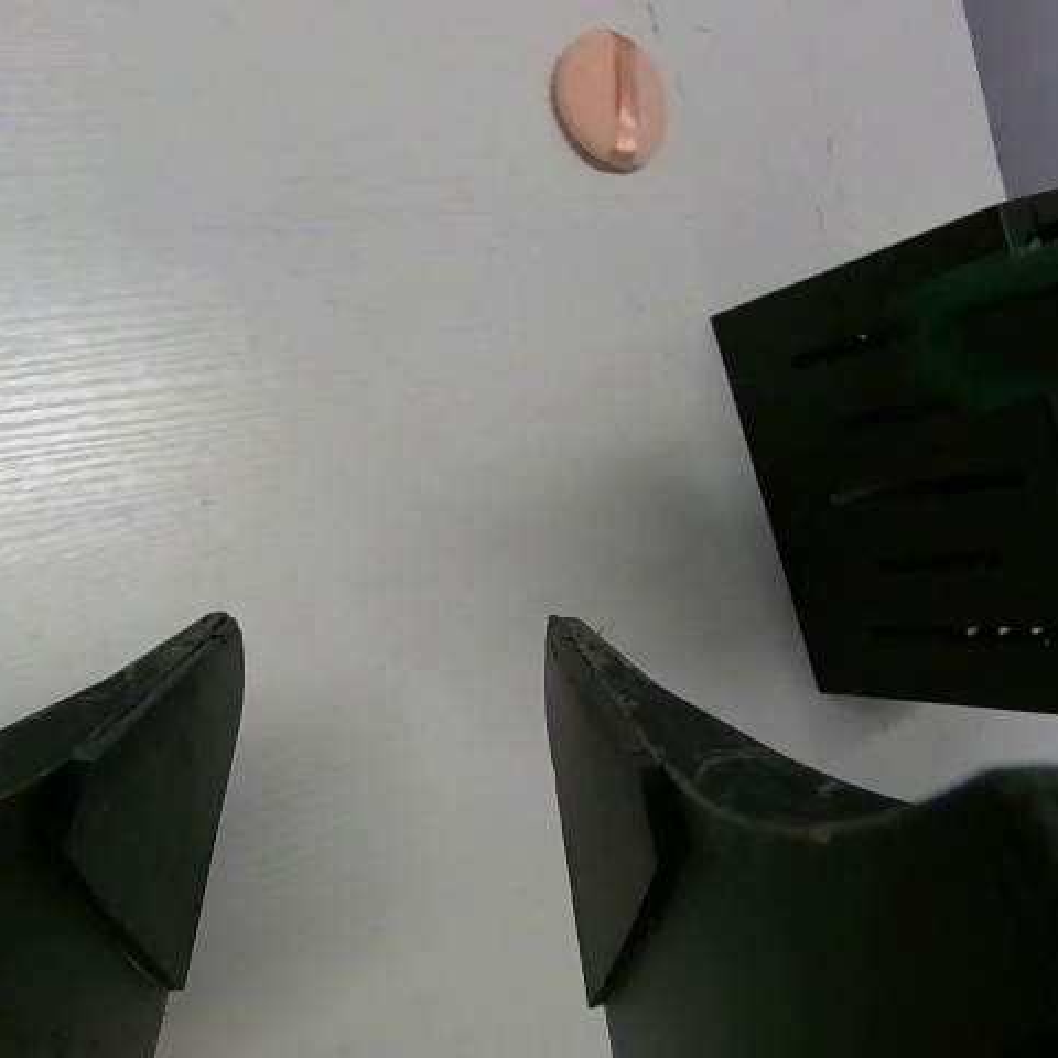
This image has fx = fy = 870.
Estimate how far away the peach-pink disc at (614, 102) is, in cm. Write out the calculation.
True size ≈ 5.8 cm
Opposite edges: (564, 52), (659, 147)
Size in pixels = √((659 − 564)² + (147 − 52)²) = 134 px
Depth = focal length × true size ÷ size in pixels = 870 × 5.8 ÷ 134 = 37.7 cm
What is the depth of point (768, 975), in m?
0.058
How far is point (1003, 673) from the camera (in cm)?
33.6
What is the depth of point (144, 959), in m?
0.099
